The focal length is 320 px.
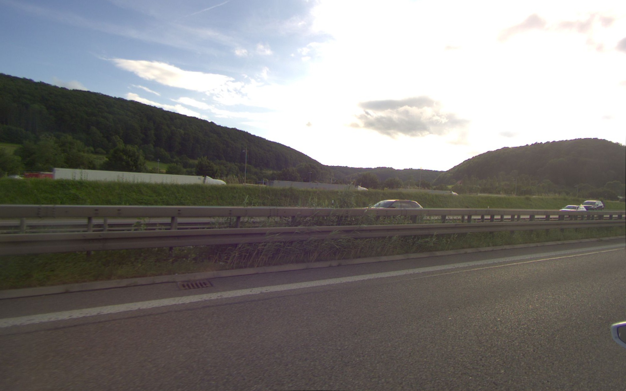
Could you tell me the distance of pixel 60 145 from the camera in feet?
168

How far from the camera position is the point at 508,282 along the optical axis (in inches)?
235

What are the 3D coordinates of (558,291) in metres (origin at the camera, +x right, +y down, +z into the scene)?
(4.11, 1.52, 5.42)

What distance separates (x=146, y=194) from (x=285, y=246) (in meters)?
20.9

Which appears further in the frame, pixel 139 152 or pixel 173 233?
pixel 139 152

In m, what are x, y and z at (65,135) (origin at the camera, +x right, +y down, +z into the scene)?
(-44.64, -10.73, 57.35)

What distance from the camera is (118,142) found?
61612mm

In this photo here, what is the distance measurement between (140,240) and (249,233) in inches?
79.8

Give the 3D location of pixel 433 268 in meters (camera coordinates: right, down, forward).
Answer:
(2.56, 1.48, 6.94)

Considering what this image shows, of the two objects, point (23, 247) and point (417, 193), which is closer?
point (23, 247)

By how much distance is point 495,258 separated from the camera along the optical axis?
822 centimetres

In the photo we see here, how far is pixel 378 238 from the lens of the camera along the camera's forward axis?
27.9 feet

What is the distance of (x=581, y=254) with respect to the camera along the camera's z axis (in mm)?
9428

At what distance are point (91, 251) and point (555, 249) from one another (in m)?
12.5

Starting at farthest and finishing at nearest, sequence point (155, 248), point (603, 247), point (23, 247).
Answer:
point (603, 247)
point (155, 248)
point (23, 247)

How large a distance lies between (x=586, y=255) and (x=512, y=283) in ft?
18.1

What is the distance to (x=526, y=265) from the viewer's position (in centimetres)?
761

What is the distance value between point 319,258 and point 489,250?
218 inches

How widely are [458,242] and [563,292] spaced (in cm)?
458

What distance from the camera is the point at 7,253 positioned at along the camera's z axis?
5.09m

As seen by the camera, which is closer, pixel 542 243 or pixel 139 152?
pixel 542 243

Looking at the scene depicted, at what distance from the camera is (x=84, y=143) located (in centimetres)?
5890

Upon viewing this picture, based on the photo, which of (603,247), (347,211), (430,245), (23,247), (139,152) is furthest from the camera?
(139,152)
